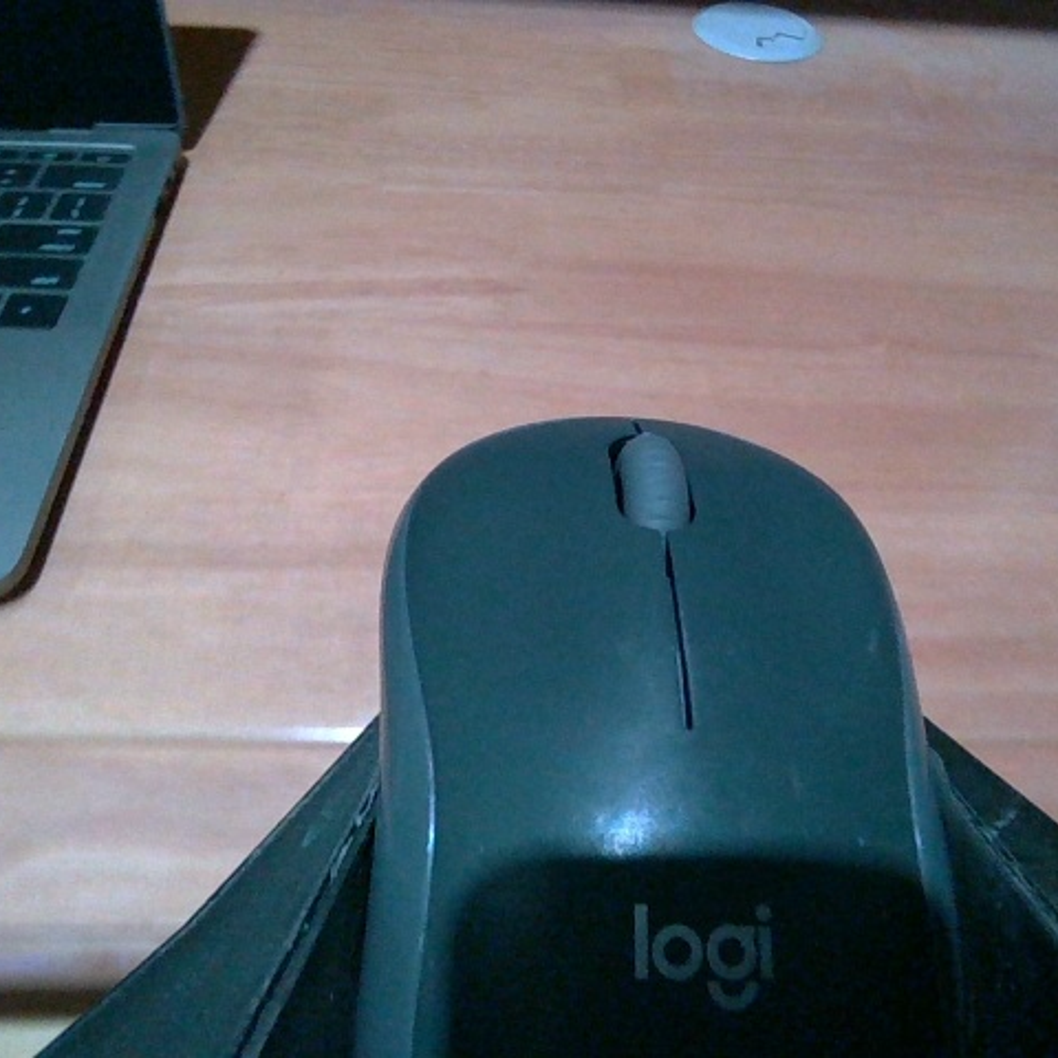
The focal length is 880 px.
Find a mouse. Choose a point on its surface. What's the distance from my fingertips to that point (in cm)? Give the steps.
Where the fingertips would meet: pixel (638, 736), depth ~ 10.0 cm
Mouse: pixel (660, 838), depth ~ 7.0 cm
Ahead = object depth - fingertip depth = 7.0 - 10.0 = -3.0 cm
Right of the fingertips ~ -0.1 cm
Down from the fingertips ~ 0.1 cm
Distance = sqrt(ahead**2 + right**2 + down**2) = sqrt((-3.0)**2 + (-0.1)**2 + 0.1**2) = 3.0 cm
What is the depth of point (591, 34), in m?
0.443
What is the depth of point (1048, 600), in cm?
23.8
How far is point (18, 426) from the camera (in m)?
0.235
